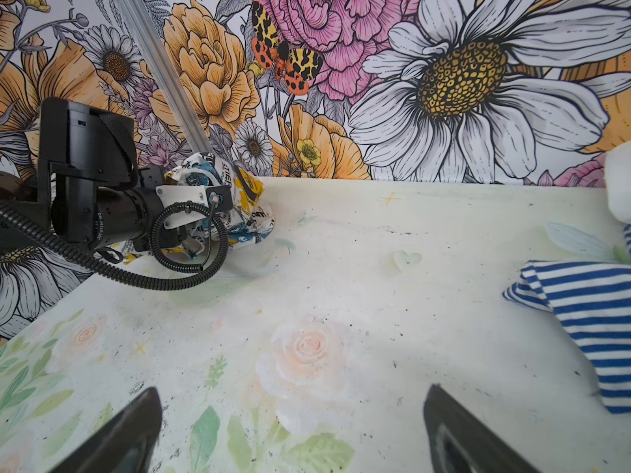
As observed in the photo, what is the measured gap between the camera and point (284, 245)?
428 millimetres

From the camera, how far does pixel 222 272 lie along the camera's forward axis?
0.418m

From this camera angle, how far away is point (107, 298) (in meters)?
0.452

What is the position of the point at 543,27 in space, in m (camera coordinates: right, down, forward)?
(0.240, -0.208, 0.318)

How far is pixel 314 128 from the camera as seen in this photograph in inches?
21.46

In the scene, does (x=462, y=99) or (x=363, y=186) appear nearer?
(x=462, y=99)

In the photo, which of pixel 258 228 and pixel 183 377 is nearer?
pixel 183 377

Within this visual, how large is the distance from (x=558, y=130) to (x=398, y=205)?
19.7 centimetres

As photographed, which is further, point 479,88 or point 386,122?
point 386,122

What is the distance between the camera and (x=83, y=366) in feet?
1.124

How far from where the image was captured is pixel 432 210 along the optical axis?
0.400 metres

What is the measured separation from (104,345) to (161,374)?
0.141 m

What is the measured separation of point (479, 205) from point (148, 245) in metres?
0.448

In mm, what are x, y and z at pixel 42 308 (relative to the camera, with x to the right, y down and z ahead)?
(-589, 145, 512)

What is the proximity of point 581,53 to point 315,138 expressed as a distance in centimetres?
36.9

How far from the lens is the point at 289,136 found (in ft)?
1.936

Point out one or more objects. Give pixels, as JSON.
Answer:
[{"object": "striped cloth", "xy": [616, 319]}]

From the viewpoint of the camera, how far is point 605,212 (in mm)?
324
